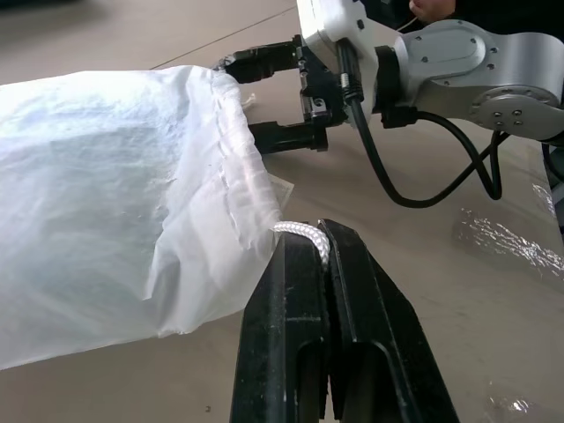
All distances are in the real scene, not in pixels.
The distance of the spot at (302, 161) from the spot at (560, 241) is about 24 cm.
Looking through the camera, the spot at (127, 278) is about 12 cm away.
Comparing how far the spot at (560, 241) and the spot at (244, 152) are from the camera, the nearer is the spot at (244, 152).
